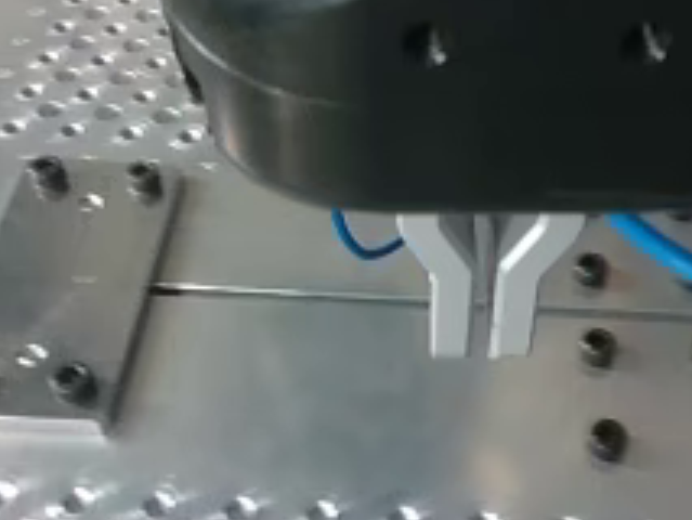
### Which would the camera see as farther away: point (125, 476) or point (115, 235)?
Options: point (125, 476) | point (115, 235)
point (115, 235)

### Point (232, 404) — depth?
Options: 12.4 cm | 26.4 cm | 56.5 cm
26.4 cm

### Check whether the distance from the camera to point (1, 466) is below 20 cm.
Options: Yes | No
No

